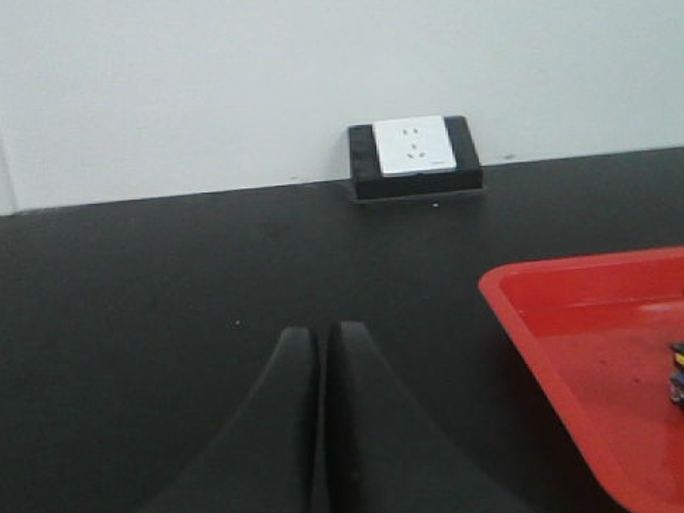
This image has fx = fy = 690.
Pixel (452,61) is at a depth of 82.8 cm.
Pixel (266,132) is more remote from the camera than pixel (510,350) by 36.6 cm.
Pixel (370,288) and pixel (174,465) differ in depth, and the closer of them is pixel (174,465).
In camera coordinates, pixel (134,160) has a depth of 85.3 cm.
